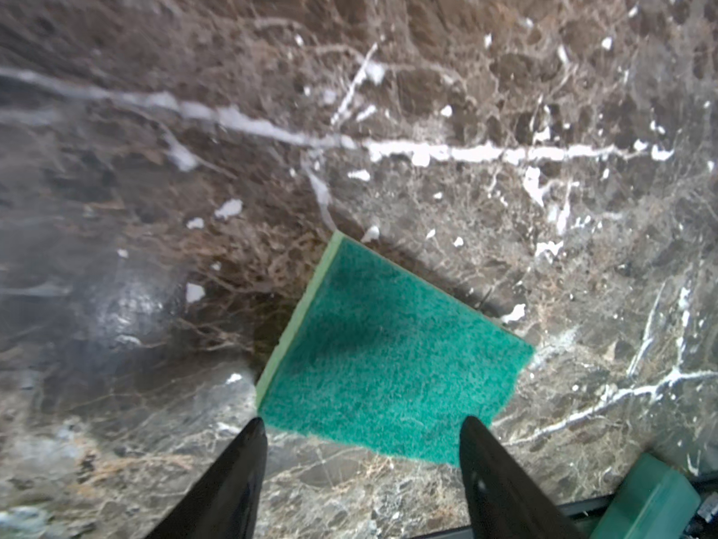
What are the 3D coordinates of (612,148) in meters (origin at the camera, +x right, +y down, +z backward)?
(0.138, -0.062, -0.162)

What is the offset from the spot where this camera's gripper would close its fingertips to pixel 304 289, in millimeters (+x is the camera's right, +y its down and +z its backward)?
(-22, -41, -25)

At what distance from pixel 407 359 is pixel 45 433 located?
0.422 ft

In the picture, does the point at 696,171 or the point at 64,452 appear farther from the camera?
the point at 696,171

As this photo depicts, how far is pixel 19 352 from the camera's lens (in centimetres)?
9.6

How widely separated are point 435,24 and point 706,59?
7.18 inches

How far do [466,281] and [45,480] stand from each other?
0.180 m

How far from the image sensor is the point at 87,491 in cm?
11.4

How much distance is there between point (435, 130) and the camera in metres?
0.123

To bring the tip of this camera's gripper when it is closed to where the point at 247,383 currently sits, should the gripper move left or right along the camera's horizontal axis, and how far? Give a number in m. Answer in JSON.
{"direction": "left", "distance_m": 0.046}

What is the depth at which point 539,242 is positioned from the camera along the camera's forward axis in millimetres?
161

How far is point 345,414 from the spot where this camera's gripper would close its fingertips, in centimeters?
2.4

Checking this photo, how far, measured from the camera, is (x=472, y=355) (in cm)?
13.6

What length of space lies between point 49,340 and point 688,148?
1.082 feet

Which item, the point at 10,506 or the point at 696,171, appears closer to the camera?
the point at 10,506

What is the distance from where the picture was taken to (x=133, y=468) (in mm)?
117

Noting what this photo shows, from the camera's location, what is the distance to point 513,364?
0.148 meters

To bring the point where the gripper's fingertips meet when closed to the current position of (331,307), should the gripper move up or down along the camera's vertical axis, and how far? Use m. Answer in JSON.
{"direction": "up", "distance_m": 0.036}

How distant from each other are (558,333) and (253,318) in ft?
0.589

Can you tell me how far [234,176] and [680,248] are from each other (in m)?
0.291

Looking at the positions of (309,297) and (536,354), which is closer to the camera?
(309,297)

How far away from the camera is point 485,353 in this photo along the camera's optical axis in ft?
0.455

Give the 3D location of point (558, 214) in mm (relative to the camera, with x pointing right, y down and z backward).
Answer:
(107, -28, -161)

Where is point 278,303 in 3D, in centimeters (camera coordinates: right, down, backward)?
(-3.2, 1.2, -11.9)

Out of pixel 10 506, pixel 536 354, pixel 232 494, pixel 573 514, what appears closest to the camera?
pixel 232 494

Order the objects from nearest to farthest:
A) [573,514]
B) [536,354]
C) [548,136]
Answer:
[548,136], [536,354], [573,514]

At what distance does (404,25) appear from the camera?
0.108 metres
